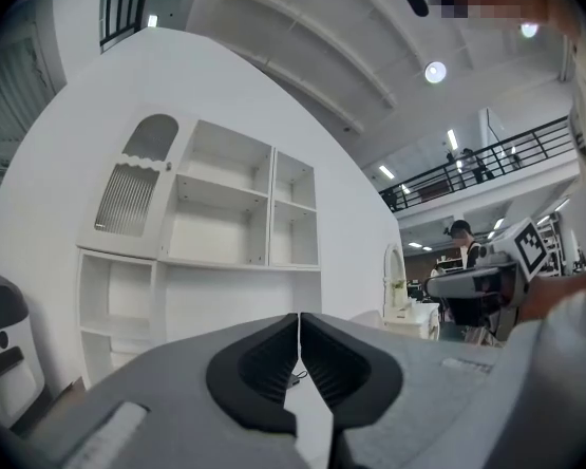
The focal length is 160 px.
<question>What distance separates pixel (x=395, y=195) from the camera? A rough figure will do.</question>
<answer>177 in.</answer>
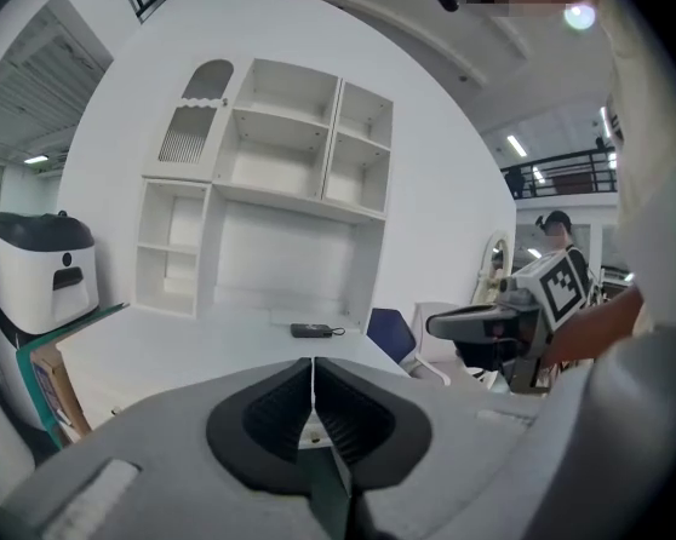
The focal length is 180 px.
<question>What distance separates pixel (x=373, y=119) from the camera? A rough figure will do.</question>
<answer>34 in.</answer>
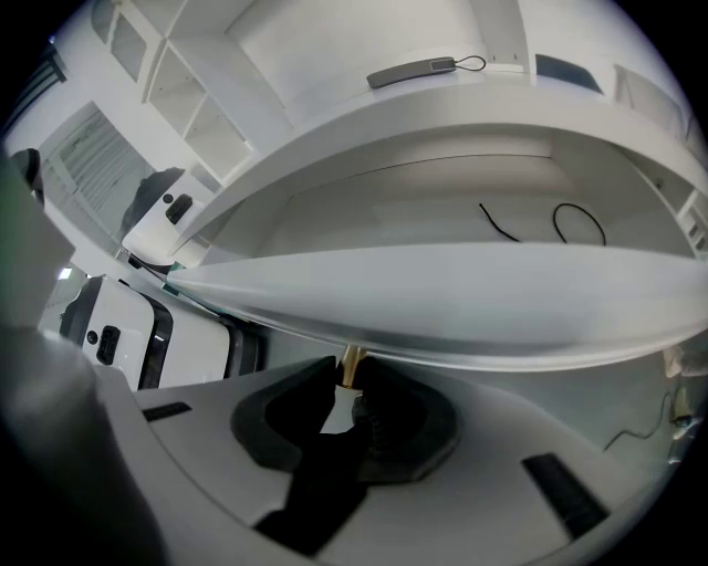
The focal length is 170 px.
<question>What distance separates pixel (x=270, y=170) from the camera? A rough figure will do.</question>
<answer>3 in.</answer>
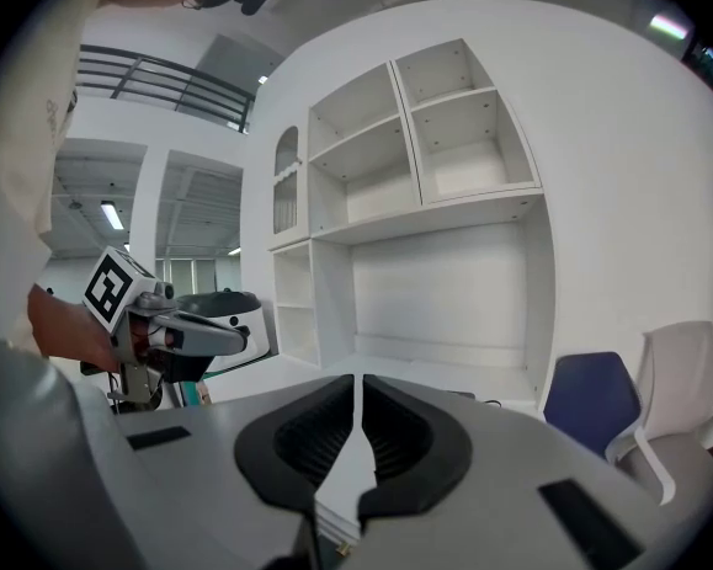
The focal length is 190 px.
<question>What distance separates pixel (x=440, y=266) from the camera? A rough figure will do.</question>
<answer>25 in.</answer>
